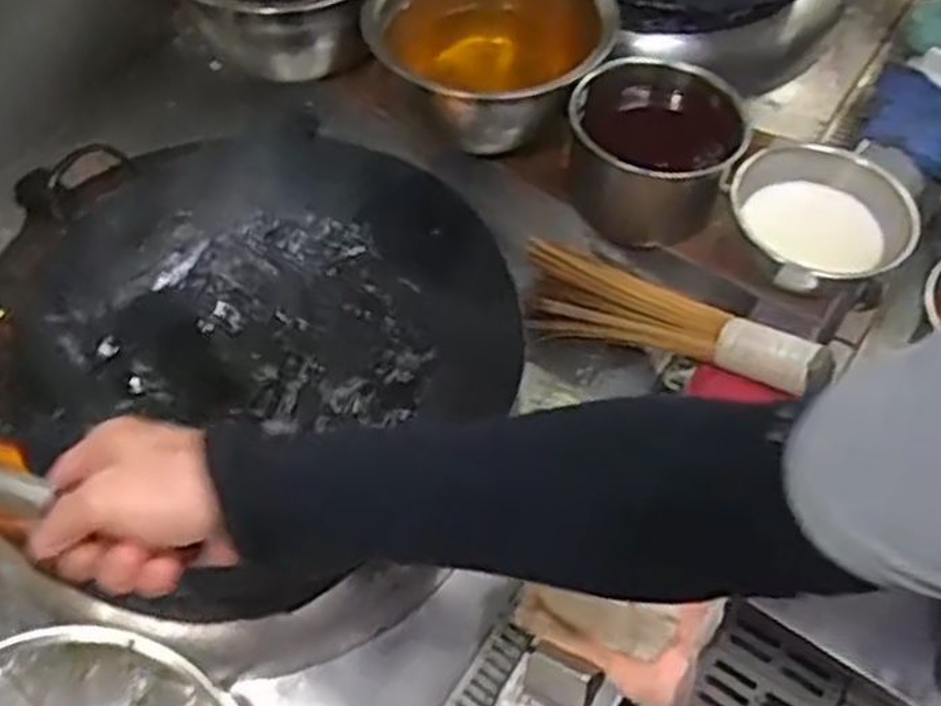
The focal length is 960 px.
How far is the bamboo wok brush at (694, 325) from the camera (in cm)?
91.2
